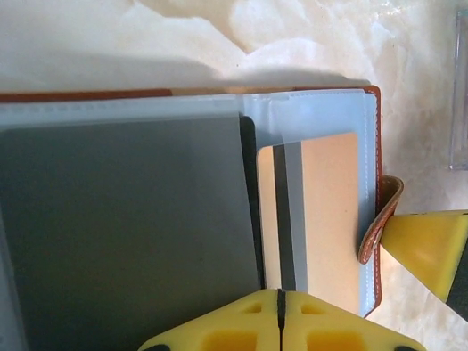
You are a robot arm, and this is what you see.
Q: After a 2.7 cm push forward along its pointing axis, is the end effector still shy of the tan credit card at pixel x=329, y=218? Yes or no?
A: Yes.
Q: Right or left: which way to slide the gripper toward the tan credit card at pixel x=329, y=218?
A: Right.
